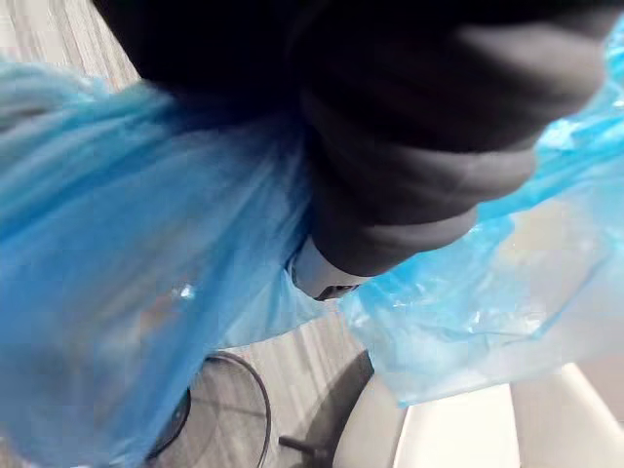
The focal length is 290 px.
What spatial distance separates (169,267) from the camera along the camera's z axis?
0.10m

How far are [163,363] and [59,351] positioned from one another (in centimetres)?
3.5

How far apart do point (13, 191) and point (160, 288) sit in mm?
53

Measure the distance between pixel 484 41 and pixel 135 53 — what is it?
9.4 centimetres

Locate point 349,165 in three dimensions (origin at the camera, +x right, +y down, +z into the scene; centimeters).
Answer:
(0.6, -1.7, 6.2)

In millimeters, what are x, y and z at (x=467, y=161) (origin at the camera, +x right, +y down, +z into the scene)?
(28, -15, 55)

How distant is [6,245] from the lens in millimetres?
91

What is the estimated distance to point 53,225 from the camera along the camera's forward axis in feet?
0.32

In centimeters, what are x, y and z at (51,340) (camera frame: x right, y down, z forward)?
(-9.4, 3.4, 10.3)

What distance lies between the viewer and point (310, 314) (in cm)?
16.7

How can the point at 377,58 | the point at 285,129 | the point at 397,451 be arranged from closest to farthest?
the point at 377,58
the point at 285,129
the point at 397,451

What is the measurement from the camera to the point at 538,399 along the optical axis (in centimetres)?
88.1

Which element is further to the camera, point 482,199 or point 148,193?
point 148,193

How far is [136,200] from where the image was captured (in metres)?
0.10

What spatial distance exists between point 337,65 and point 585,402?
1.18 m

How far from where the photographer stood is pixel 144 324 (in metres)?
0.11

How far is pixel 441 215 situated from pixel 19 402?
0.16 meters

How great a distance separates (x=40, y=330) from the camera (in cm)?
10.1

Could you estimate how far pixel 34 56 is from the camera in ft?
1.59

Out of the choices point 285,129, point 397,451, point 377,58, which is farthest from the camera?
point 397,451

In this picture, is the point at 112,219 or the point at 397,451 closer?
the point at 112,219

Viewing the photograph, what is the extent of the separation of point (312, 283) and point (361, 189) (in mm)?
45

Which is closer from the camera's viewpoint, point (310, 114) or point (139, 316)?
point (310, 114)
